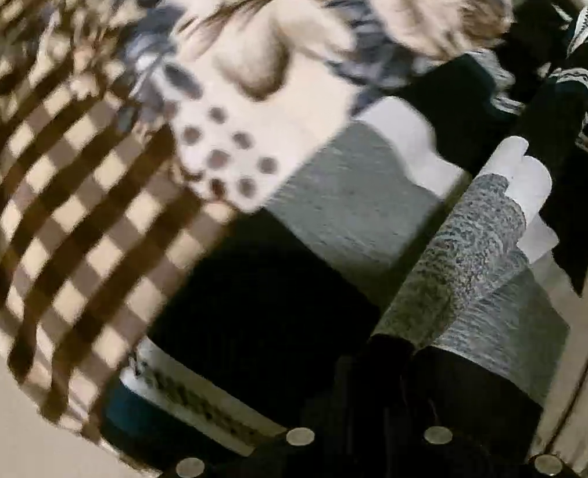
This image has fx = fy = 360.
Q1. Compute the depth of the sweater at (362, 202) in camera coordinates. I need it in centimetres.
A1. 17.9 cm

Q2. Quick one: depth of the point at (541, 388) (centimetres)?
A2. 19.8 cm

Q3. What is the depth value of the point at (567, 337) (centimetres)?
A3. 21.7 cm

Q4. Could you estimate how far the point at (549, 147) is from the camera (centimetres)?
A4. 13.7 cm

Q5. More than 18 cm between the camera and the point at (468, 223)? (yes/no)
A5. no

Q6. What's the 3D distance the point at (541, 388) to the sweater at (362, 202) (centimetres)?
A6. 19.1 cm

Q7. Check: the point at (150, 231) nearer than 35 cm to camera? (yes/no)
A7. yes

